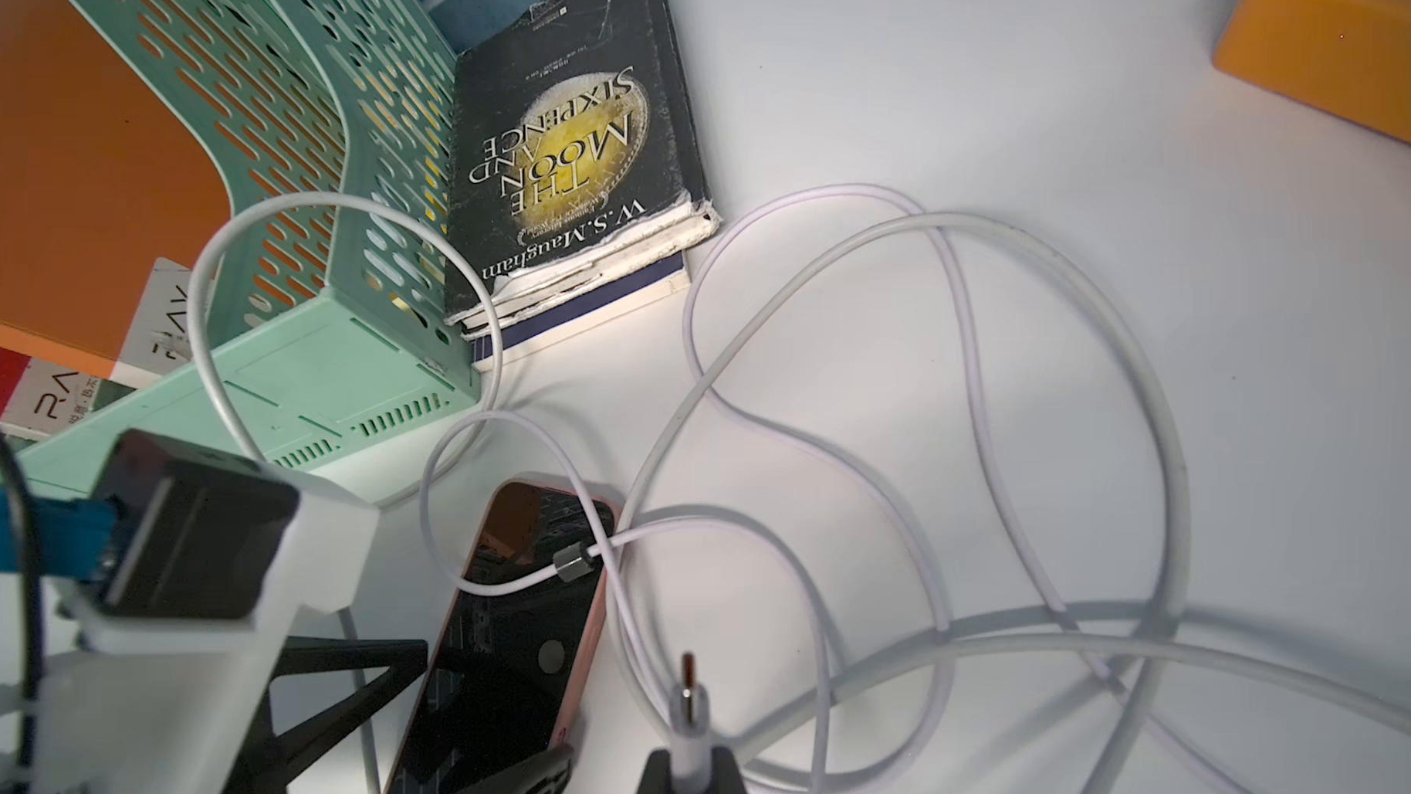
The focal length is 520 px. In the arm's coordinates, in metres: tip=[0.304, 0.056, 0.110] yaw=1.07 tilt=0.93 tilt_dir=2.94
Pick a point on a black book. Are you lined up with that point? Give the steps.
Black book: pixel (580, 198)
Where the gripper would land if lowered straight down: (783, 745)
Gap right in the picture: about -0.085 m
Gap up in the picture: about 0.240 m
Picture right, in the arm's axes = (cos(yaw), sin(yaw)) = (cos(1.07), sin(1.07)) = (0.480, 0.877)
Picture up, in the arm's axes = (-sin(yaw), cos(yaw)) = (-0.877, 0.480)
Move = gap right * picture right + gap up * picture up = -0.085 * (0.480, 0.877) + 0.240 * (-0.877, 0.480) = (-0.251, 0.041) m
New position = tip + move = (0.304, 0.056) + (-0.251, 0.041) = (0.053, 0.097) m
Distance to move = sqrt((-0.251)^2 + 0.041^2) = 0.254 m
Lined up (within 0.02 m)? 0.254 >= 0.02, so no
